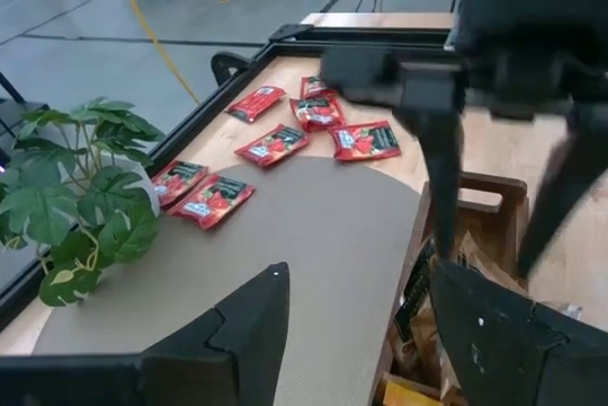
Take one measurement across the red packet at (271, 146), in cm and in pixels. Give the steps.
True span ≈ 7.3 cm
Edge pixels: (251, 159), (300, 130)
Span in pixels = √((300 − 251)² + (159 − 130)²) = 57 px
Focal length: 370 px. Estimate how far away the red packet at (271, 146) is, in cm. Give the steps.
Depth = focal length × true span / span in pixels = 370 × 7.3 / 57 = 47.4 cm
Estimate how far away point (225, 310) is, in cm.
7.3
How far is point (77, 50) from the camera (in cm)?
353.8
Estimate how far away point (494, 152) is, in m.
0.38
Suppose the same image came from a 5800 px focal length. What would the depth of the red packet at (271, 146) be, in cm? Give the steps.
Depth = focal length × true span / span in pixels = 5800 × 7.3 / 57 = 742.8 cm
